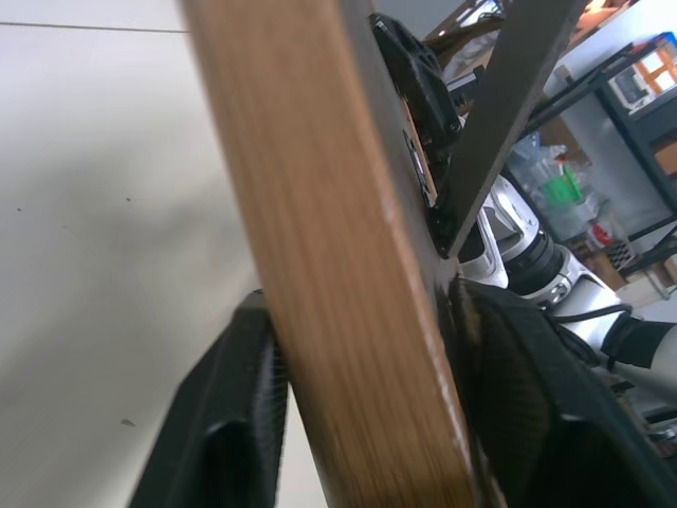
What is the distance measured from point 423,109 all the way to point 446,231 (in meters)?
0.09

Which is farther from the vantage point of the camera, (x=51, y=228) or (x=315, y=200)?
(x=51, y=228)

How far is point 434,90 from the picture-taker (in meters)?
0.18

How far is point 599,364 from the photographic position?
343 millimetres

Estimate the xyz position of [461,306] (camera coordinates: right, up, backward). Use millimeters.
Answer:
(25, -10, -85)

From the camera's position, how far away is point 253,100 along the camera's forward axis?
0.219 feet

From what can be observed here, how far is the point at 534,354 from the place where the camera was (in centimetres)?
6.5

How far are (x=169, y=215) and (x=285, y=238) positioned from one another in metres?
0.23

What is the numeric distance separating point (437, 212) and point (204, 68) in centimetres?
6.5

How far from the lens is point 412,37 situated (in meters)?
0.17

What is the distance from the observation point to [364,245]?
6.6cm

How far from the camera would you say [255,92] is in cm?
6.7

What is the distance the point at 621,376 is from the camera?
1.094ft

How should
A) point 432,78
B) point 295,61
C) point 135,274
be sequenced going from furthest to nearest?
point 135,274 → point 432,78 → point 295,61

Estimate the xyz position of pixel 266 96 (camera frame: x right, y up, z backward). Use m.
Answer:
(-0.011, 0.025, -0.066)

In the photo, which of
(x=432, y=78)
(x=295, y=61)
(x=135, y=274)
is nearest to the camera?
(x=295, y=61)

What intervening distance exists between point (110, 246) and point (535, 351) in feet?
0.74

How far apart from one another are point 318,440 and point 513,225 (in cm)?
26.9

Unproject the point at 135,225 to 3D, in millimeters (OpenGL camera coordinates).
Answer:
(-119, 18, -247)

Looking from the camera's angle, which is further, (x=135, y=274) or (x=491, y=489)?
(x=135, y=274)

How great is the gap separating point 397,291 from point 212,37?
0.05 meters

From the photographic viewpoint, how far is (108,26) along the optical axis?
1.046ft
